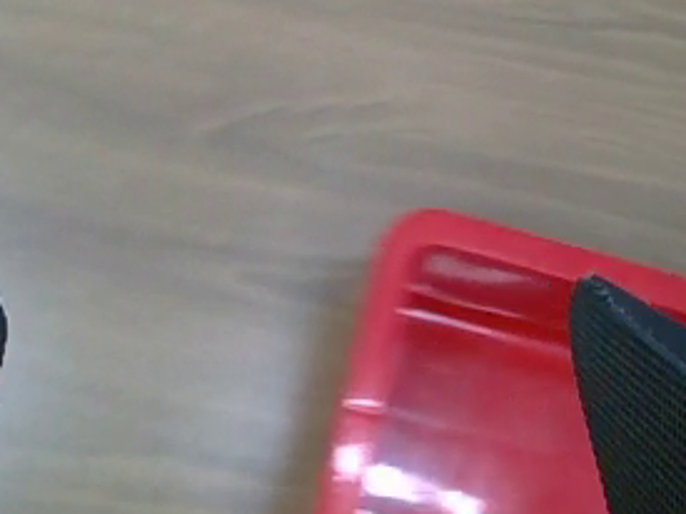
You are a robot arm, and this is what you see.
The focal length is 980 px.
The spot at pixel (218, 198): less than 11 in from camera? no
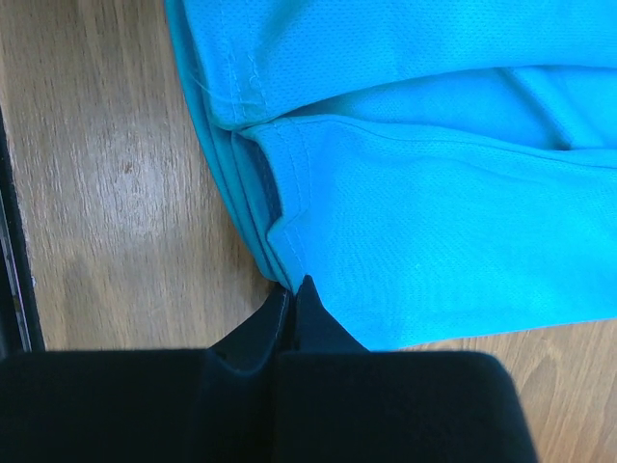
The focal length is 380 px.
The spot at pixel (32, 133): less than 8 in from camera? yes
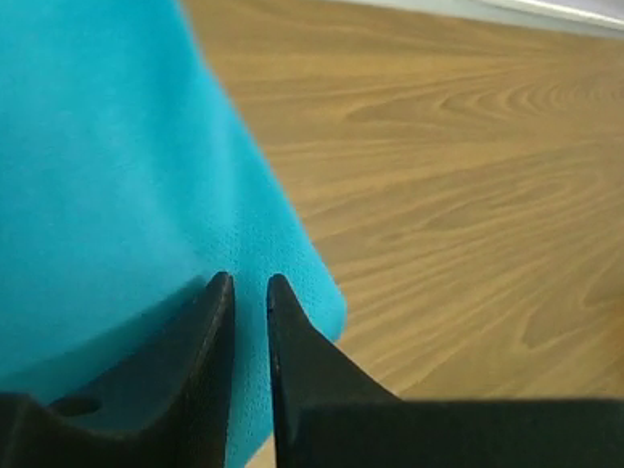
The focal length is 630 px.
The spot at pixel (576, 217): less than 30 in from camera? yes
